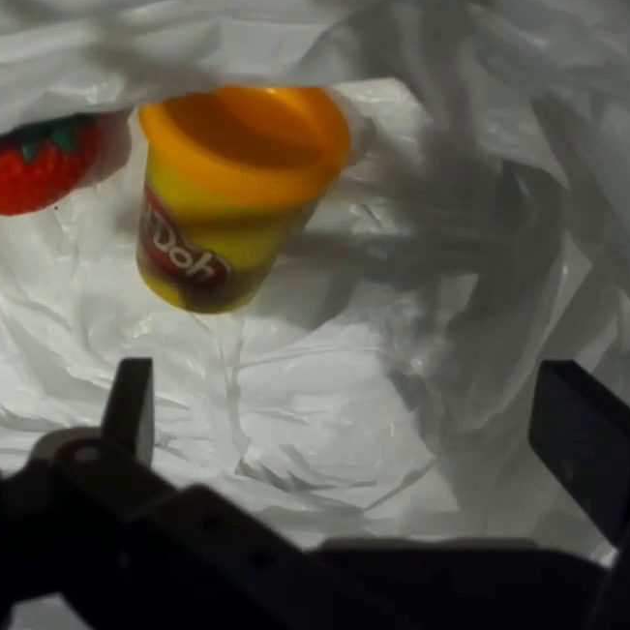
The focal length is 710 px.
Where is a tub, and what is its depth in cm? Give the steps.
Location: (232, 214)
Opposite edges: (144, 199), (319, 201)
Span in pixels = √((319 − 144)² + (201 − 199)²) = 175 px
True span ≈ 4.3 cm
Depth = focal length × true span / span in pixels = 710 × 4.3 / 175 = 17.4 cm
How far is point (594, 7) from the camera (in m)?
0.11
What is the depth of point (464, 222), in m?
0.20
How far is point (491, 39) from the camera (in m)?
0.12
